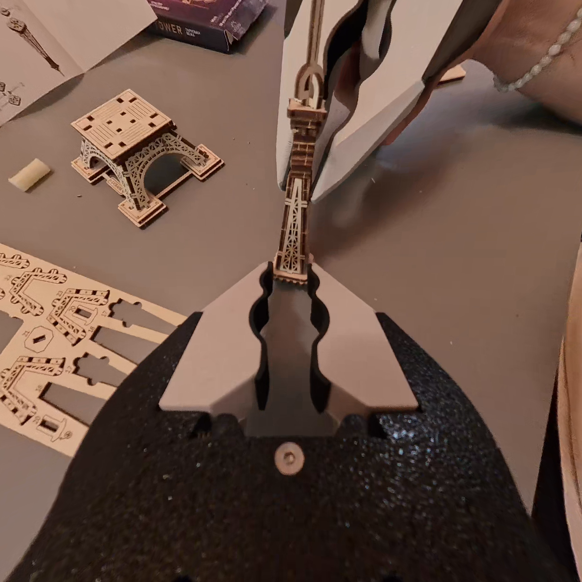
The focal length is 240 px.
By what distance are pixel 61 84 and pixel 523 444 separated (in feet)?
1.475

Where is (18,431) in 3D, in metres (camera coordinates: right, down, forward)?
(-0.150, 0.078, 0.135)

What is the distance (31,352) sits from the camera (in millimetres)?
148

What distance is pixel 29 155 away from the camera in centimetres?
19.6

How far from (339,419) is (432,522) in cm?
3.3

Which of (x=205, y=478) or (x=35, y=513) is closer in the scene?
(x=205, y=478)

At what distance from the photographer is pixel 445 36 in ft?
0.328

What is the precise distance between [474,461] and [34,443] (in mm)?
205

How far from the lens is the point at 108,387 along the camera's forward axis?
0.471 feet

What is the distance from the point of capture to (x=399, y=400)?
0.214 feet

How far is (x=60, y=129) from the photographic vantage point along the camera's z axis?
206 millimetres

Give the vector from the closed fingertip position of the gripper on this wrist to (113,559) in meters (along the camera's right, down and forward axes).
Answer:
(-0.028, 0.056, -0.115)

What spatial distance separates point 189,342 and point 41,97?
0.980 feet

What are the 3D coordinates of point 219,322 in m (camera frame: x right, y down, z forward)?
(-0.027, 0.012, 0.091)

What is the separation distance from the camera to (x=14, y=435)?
0.136 meters

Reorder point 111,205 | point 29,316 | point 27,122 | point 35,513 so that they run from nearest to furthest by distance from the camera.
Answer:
point 35,513, point 29,316, point 111,205, point 27,122

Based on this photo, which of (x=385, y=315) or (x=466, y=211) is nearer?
(x=385, y=315)

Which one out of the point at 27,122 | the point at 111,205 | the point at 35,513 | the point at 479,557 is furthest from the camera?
the point at 27,122

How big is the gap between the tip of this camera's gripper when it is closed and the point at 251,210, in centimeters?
6.7

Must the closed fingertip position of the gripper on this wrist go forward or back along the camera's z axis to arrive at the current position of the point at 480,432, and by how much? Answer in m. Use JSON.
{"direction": "back", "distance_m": 0.094}

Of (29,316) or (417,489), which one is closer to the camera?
(417,489)

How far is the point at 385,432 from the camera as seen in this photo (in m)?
0.058

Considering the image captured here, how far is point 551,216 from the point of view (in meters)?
0.193

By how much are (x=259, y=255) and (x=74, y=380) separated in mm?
135

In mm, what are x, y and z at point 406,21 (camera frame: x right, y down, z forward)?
(48, -113, 102)

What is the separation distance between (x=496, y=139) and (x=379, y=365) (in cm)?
26.3

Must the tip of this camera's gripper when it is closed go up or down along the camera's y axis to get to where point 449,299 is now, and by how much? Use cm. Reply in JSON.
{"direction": "down", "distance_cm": 2.0}
